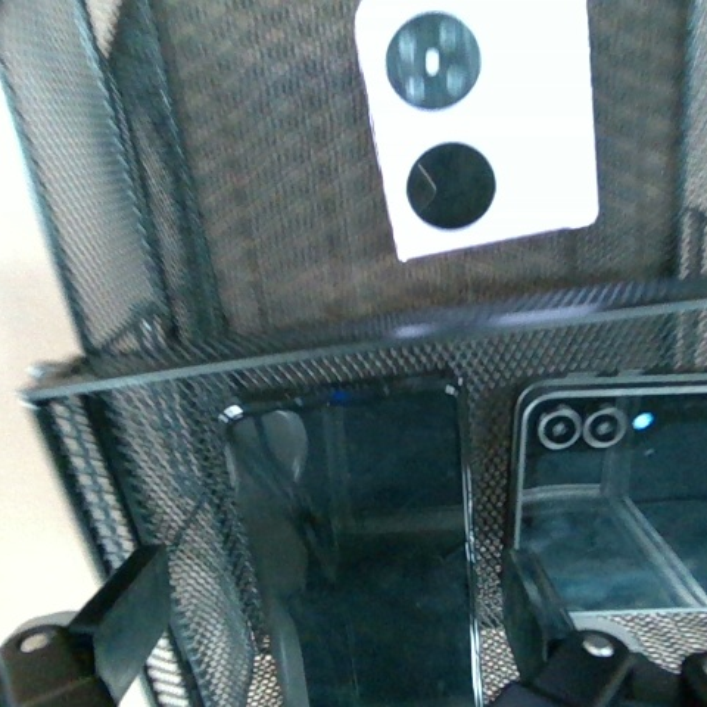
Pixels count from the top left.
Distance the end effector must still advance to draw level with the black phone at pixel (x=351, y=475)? 2 cm
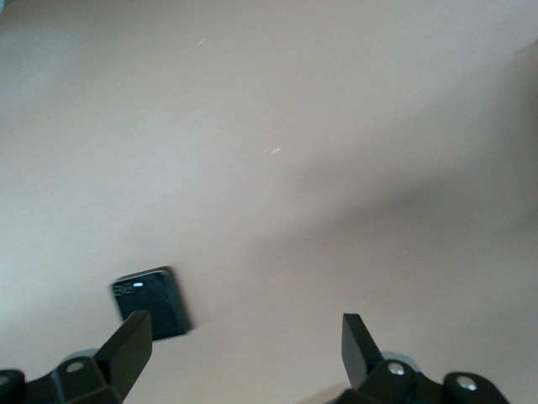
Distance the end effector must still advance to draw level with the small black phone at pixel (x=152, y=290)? 20 cm
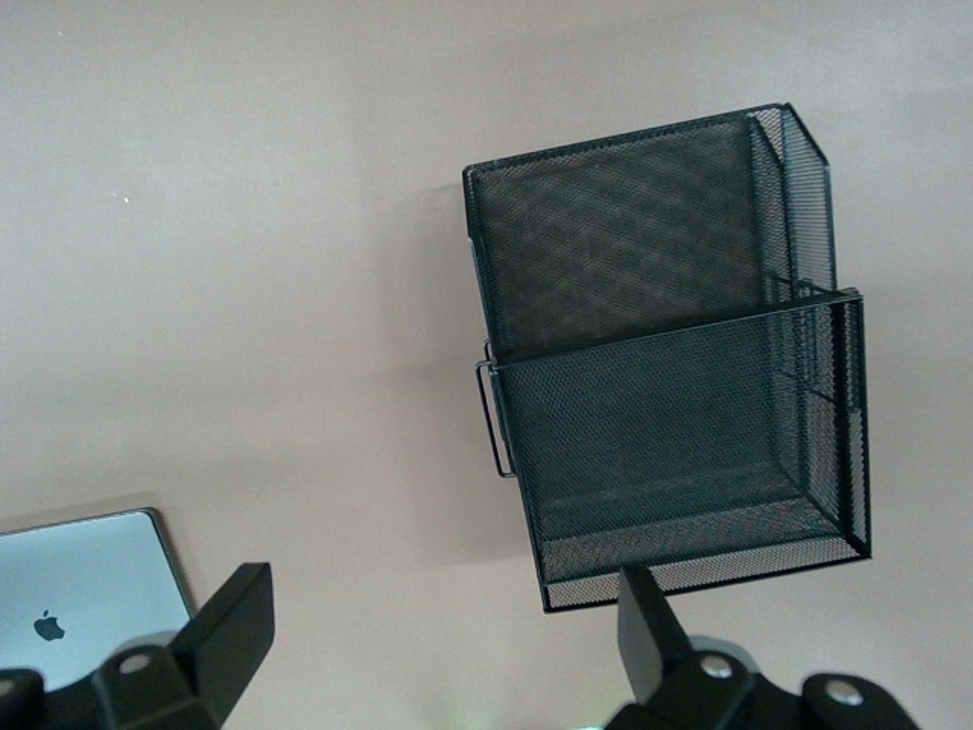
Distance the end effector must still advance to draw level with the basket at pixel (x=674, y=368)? 39 cm
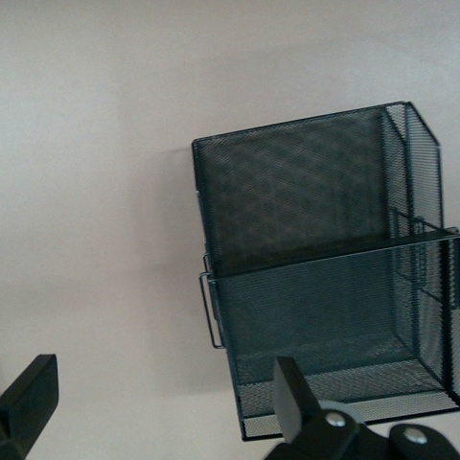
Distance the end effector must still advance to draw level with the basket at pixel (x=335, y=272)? 35 cm
